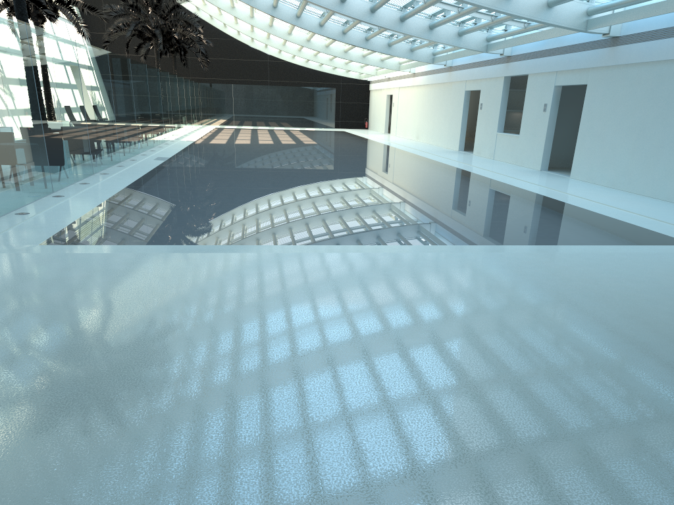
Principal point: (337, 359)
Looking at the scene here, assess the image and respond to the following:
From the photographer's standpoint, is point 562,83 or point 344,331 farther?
point 562,83

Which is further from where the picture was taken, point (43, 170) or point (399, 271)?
point (43, 170)

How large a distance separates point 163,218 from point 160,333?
490 cm

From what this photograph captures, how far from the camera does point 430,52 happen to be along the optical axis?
23721mm

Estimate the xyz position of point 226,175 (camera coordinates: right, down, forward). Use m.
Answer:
(-2.66, -4.45, 13.86)

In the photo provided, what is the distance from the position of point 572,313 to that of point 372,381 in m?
2.31

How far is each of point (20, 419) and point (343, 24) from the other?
79.6 ft

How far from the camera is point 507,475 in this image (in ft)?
8.99

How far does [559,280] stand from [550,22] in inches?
387

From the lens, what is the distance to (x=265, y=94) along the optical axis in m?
39.3

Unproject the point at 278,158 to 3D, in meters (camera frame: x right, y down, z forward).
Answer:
(-1.86, -6.42, 18.35)

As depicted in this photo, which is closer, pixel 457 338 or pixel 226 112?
pixel 457 338

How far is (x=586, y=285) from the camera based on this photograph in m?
5.79

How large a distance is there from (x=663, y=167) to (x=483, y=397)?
10939 millimetres

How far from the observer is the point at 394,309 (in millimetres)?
4930

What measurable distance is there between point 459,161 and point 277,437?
17996 mm

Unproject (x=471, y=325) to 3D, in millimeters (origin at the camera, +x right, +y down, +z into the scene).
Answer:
(1082, -269, 4613)

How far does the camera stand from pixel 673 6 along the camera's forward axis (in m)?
10.2

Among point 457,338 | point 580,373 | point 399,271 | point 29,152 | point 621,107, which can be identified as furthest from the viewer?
point 621,107

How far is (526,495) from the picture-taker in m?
2.60

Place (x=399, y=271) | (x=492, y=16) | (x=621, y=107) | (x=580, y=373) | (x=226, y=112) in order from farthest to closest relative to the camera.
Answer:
(x=226, y=112) → (x=492, y=16) → (x=621, y=107) → (x=399, y=271) → (x=580, y=373)

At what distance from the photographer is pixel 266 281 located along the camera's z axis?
18.4 feet

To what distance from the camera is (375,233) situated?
8.04 meters
